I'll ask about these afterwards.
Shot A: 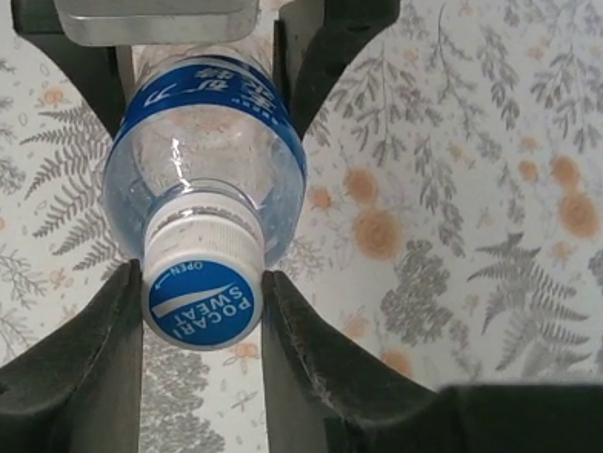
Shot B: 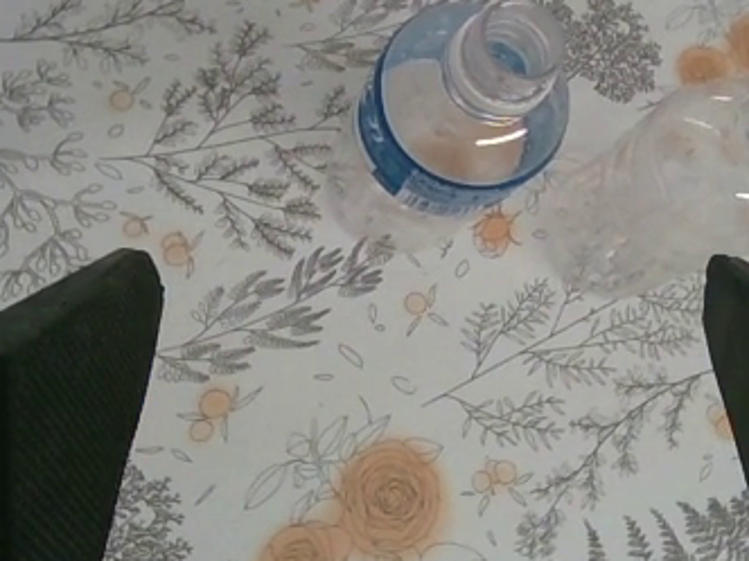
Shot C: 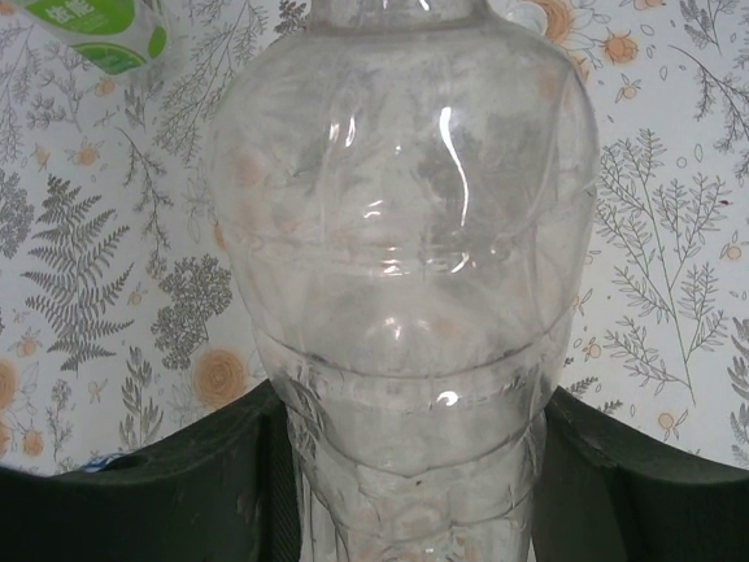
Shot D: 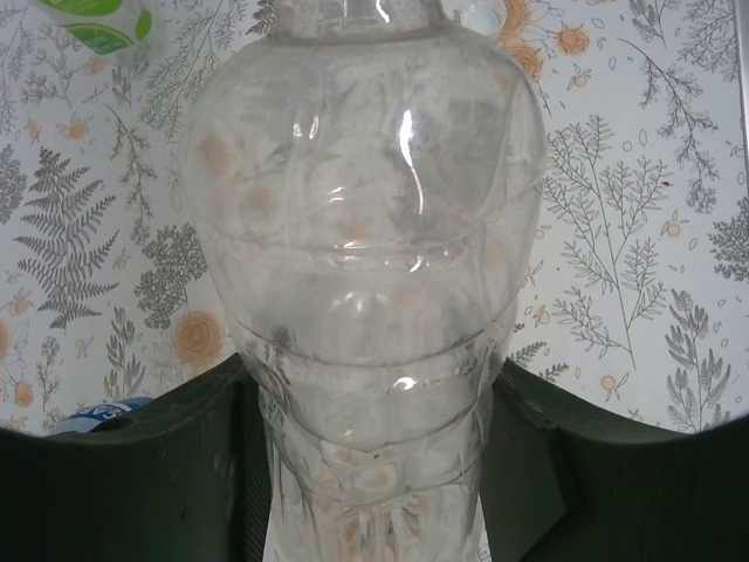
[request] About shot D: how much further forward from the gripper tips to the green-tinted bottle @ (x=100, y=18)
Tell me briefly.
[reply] That'd be 10.6 in.
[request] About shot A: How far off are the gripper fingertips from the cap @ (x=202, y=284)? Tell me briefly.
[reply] 0.5 in.
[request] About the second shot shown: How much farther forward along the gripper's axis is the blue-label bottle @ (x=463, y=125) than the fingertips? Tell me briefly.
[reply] 3.7 in in the pointing direction.
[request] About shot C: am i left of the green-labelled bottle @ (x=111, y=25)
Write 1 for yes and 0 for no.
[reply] 0
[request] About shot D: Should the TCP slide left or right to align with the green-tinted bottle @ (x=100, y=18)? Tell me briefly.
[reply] Easy: left.
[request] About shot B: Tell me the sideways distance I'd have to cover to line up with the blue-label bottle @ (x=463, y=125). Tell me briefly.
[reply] Close to 0.4 in to the right.
